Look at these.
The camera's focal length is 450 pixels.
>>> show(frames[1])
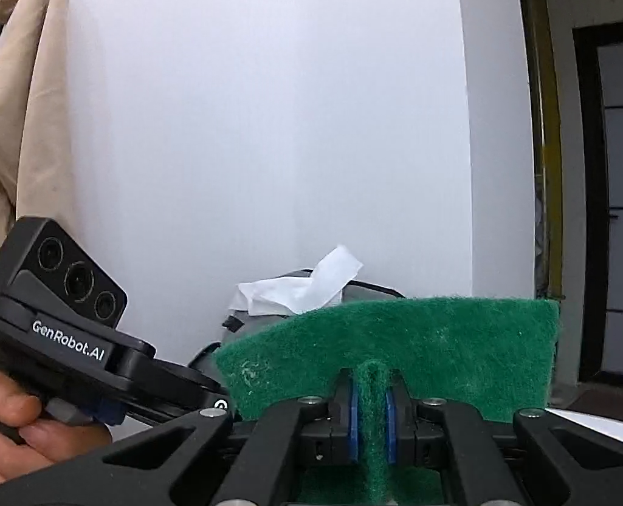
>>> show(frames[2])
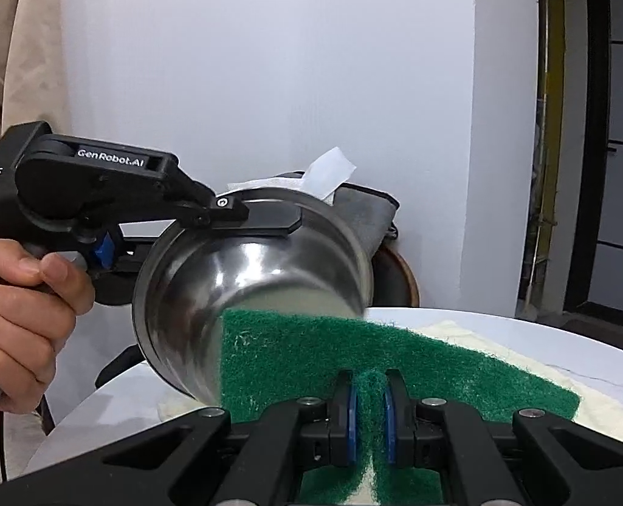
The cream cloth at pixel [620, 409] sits 28 centimetres from the camera.
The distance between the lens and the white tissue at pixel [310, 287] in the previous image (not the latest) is 77 centimetres.
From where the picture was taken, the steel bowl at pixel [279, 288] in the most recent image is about 22 centimetres away.
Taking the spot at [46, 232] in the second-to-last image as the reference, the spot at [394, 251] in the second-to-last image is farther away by 58 centimetres.
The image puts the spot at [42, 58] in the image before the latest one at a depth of 50 centimetres.
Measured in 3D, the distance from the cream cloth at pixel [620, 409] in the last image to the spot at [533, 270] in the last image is 196 centimetres.
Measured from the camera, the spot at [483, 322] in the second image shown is 47 centimetres away.
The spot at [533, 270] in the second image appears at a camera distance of 205 centimetres.
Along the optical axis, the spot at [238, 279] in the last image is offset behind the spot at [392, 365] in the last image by 9 centimetres.
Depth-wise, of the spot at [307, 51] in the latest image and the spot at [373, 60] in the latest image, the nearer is the spot at [373, 60] in the latest image.
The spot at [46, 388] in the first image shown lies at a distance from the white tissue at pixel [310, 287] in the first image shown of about 61 centimetres.
